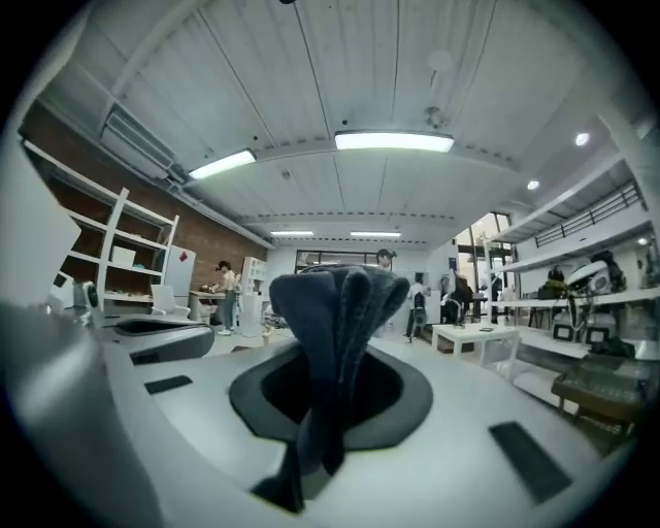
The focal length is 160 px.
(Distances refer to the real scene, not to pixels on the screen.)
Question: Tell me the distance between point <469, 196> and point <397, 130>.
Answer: 222 cm

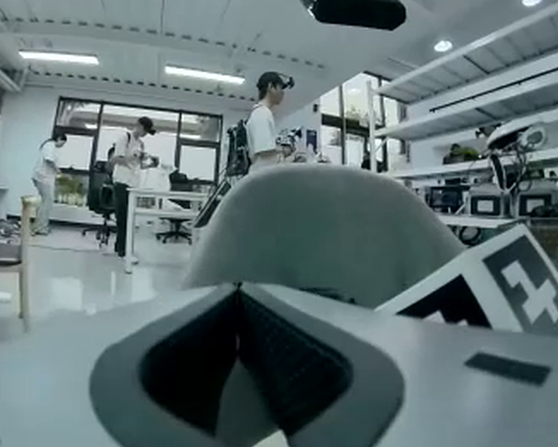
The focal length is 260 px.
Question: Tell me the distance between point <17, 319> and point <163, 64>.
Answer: 403 cm

